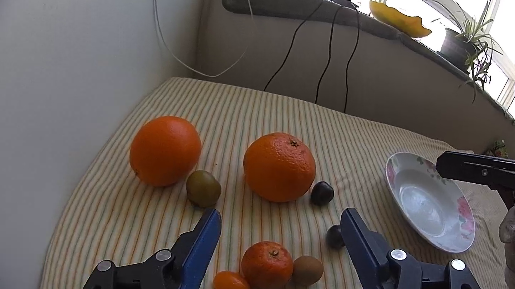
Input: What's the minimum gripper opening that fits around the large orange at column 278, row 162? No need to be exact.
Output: 7 centimetres.
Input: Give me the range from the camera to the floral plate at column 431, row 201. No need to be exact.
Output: 28 centimetres.
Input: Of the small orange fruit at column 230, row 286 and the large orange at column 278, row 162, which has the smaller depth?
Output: The small orange fruit.
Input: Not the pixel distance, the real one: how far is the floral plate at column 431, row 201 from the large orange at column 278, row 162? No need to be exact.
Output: 26 centimetres.
